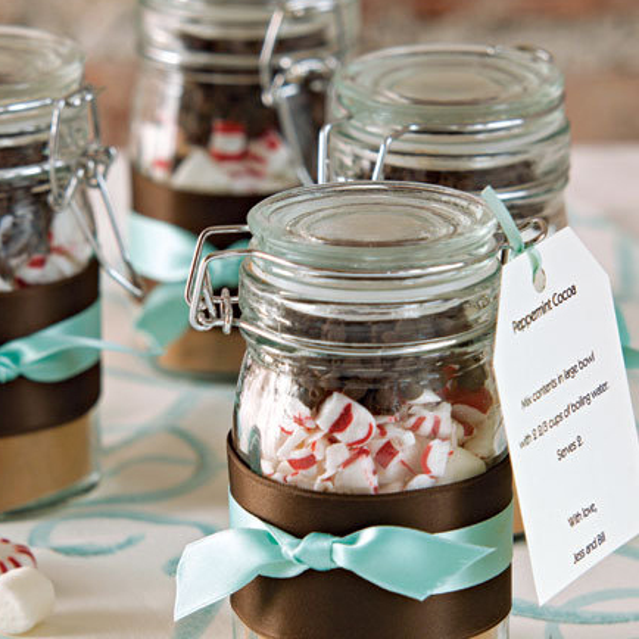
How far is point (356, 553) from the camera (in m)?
0.588
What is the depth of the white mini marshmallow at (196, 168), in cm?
82.2
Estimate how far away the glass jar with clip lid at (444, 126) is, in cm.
67.8
